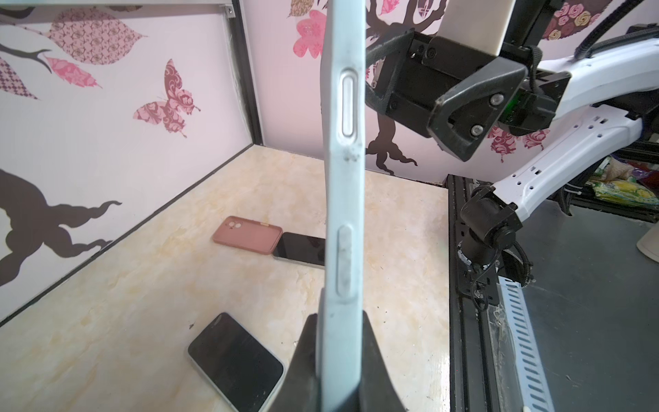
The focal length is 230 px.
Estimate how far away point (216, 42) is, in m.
0.71
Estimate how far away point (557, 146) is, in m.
0.37
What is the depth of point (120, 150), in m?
0.54
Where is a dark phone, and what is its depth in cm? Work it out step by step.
Location: (299, 248)
Edges: (297, 262), (303, 235)
Size in pixels = √((303 − 297)² + (262 − 235)²) = 28 px
Physical size ≈ 6.4 cm
Depth = focal length × physical size / size in pixels = 230 × 6.4 / 28 = 52.6 cm
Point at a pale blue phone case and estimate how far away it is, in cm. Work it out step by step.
Location: (344, 199)
Edges: (326, 205), (364, 206)
Size in pixels = √((364 − 326)² + (206 − 205)²) = 38 px
Physical size ≈ 1.0 cm
Depth = focal length × physical size / size in pixels = 230 × 1.0 / 38 = 6.1 cm
